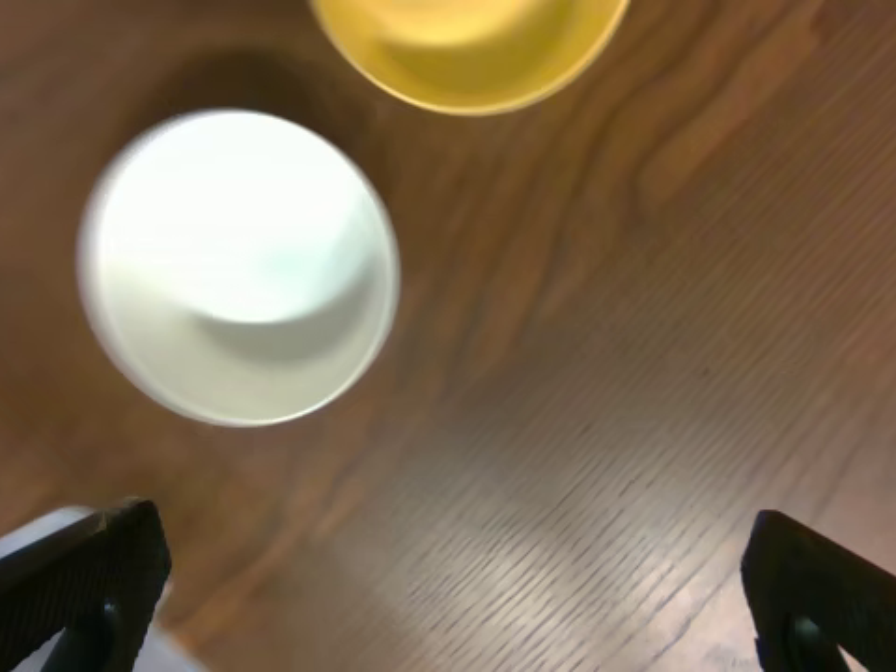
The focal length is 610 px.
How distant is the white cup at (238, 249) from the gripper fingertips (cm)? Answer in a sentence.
I estimate 21.2 cm.

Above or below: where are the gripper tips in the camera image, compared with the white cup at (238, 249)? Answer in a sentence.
The gripper tips appear below the white cup at (238, 249) in the camera image.

